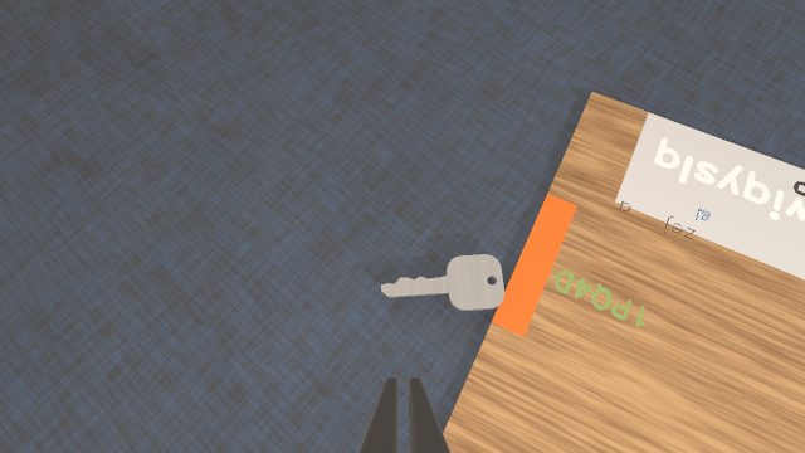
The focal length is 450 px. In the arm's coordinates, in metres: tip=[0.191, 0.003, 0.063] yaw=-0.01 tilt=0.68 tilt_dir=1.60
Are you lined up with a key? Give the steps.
Key: pixel (458, 283)
Spot straight below the gripper: (408, 393)
Gap right in the picture ≈ 0.022 m
Gap up in the picture ≈ 0.043 m
Picture right, in the arm's axes = (cos(yaw), sin(yaw)) = (cos(-0.01), sin(-0.01)) = (1.000, -0.010)
Picture up, in the arm's axes = (-sin(yaw), cos(yaw)) = (0.010, 1.000)
Move = gap right × picture right + gap up × picture up = 0.022 × (1.000, -0.010) + 0.043 × (0.010, 1.000) = (0.022, 0.043) m
Goal = tip + move = (0.191, 0.003) + (0.022, 0.043) = (0.213, 0.046) m
Distance to move = √(0.022² + 0.043²) = 0.048 m
Lined up (within 0.02 m)? 0.048 ≥ 0.02, so no
